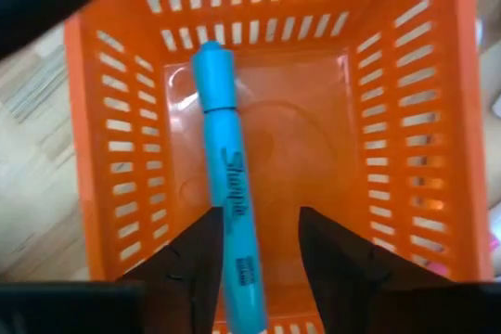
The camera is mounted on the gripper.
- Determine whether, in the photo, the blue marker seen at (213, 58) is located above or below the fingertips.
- In the photo, the blue marker seen at (213, 58) is above the fingertips.
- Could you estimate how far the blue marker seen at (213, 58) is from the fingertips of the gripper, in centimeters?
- That's about 6.9cm.
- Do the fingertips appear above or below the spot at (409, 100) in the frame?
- In the frame, the fingertips are below the spot at (409, 100).
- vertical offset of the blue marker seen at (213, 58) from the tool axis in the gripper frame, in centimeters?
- Go 5.6cm up.
